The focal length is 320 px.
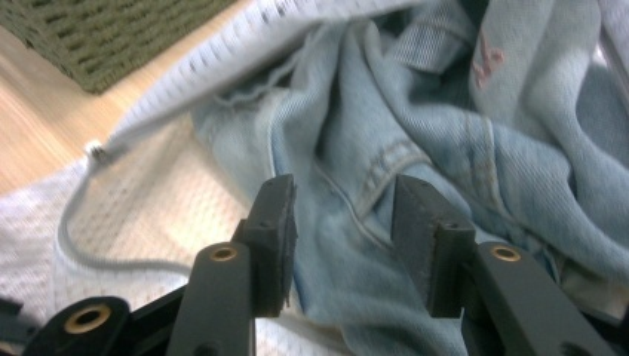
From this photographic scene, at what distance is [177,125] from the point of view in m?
0.22

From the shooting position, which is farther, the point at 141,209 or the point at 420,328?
the point at 141,209

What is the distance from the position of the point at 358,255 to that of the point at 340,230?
14mm

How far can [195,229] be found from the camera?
0.18 meters

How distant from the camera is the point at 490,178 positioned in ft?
0.43

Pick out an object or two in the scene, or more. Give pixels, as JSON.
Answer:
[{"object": "denim", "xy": [445, 111]}, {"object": "grey cord", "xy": [126, 264]}]

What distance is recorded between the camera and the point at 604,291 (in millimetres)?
116

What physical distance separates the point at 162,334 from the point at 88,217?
0.17 meters

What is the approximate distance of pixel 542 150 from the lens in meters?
0.12

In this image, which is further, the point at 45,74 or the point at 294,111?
the point at 45,74

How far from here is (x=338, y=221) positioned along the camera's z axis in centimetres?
14.1

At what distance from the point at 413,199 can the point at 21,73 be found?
0.32m

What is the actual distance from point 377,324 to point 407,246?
0.172 ft

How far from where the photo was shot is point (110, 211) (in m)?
0.19

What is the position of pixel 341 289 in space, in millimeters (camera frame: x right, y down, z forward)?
(11, 45, 131)

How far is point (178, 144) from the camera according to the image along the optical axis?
8.40 inches

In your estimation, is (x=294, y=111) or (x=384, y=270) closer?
(x=384, y=270)

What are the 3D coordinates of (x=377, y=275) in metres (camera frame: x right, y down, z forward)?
(0.024, 0.037, 0.123)
